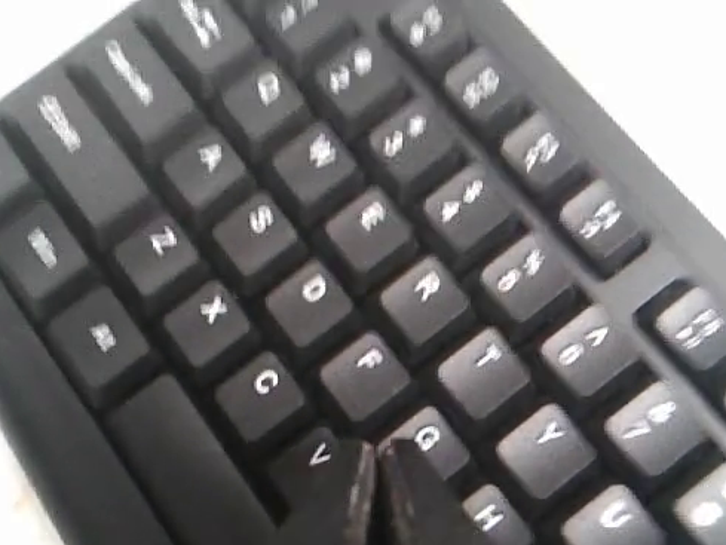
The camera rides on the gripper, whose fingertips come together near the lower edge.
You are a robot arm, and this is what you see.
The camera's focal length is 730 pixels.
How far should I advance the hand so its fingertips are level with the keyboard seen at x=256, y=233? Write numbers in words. Five centimetres.
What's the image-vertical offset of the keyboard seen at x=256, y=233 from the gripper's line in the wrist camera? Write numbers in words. Four centimetres up.
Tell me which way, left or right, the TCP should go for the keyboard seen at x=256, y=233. Left.
